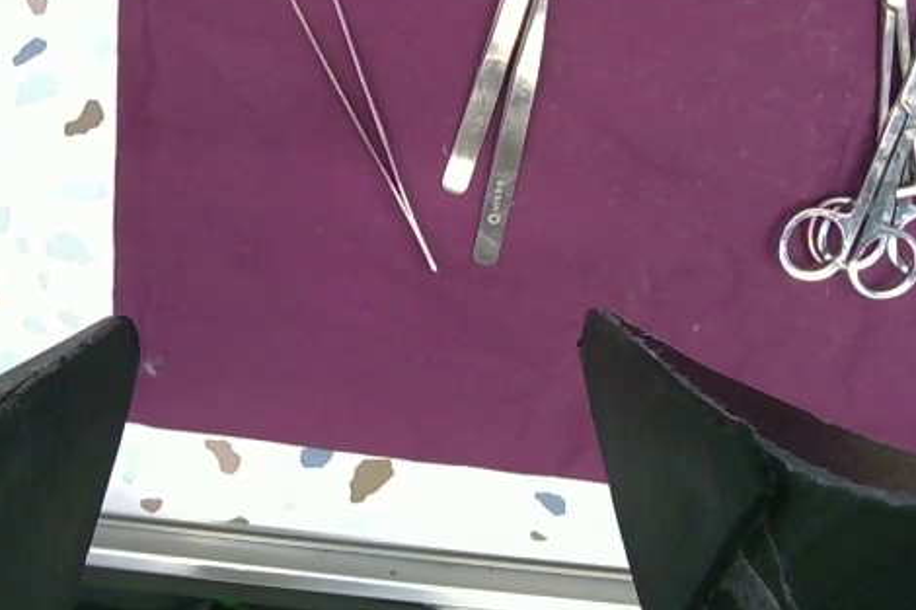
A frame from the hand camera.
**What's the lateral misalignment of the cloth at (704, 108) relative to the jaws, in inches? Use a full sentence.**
The left-right offset of the cloth at (704, 108) with respect to the end effector is 4.9 inches to the right.

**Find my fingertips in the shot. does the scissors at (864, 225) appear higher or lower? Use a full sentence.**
In the shot, the scissors at (864, 225) appears higher than the fingertips.

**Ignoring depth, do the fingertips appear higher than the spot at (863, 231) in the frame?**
No.

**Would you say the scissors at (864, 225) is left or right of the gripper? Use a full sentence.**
Compared with the jaws, the scissors at (864, 225) is off to the right.

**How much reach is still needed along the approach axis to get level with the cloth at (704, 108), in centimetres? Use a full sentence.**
Along the gripper's pointing direction, the cloth at (704, 108) lies ahead of the fingertips by 13.7 centimetres.

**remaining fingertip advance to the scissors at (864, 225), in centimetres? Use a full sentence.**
The axial distance from the jaws to the scissors at (864, 225) is 10.5 centimetres.

